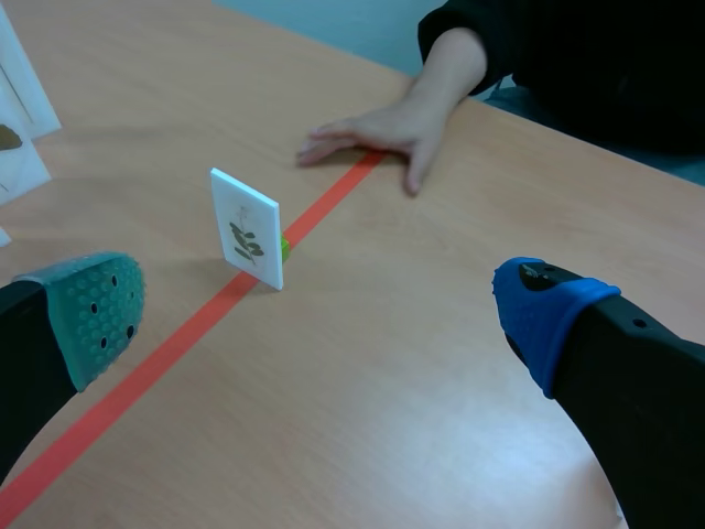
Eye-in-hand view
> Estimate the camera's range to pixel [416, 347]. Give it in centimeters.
35.1 centimeters or so.
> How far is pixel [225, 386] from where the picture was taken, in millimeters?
Depth: 317 millimeters.
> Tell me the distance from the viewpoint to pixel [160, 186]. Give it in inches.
It's 17.5 inches away.
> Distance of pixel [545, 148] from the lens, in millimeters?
Somewhere near 543 millimeters.
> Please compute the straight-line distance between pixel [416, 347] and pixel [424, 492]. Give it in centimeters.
10.7 centimeters or so.
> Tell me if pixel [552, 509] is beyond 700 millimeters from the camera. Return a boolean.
False
